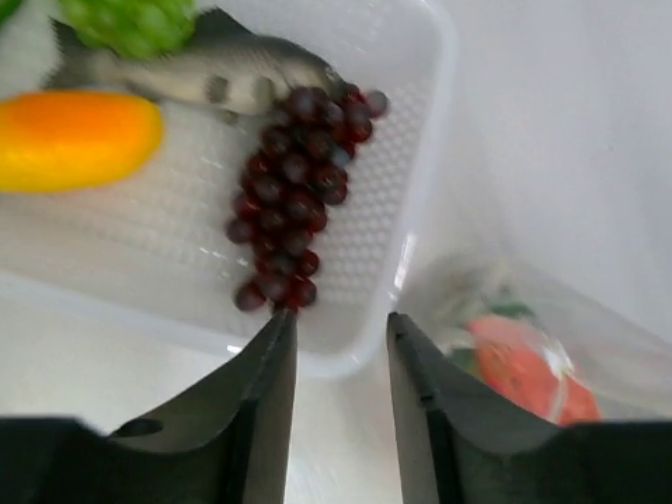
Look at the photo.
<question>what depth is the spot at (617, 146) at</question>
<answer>It's roughly 21.0 inches from the lens.</answer>
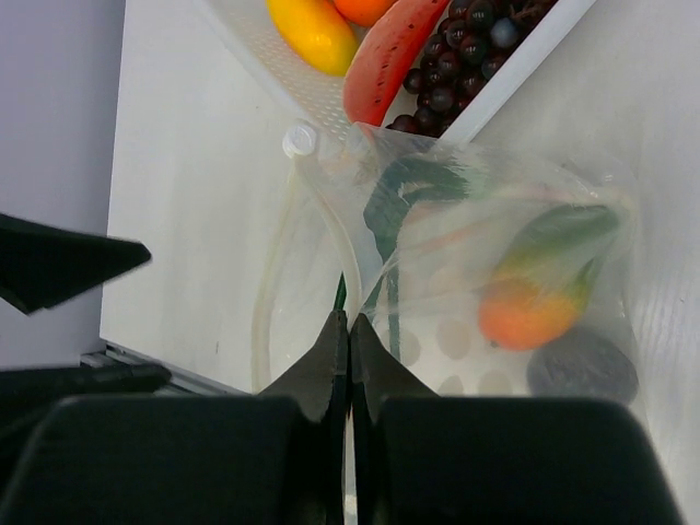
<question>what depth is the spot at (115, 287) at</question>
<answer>It's roughly 26.2 inches from the lens.</answer>
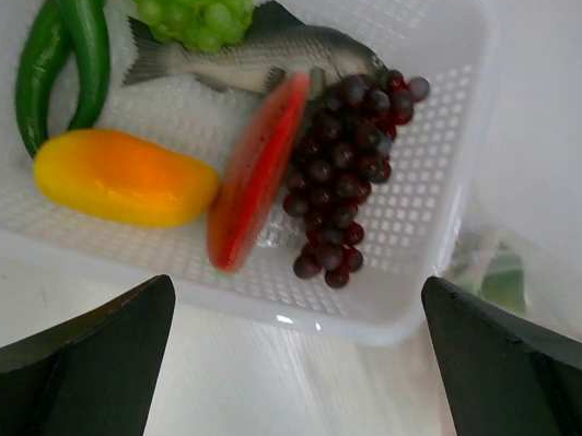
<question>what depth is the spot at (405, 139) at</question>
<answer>It's roughly 13.7 inches from the lens.</answer>
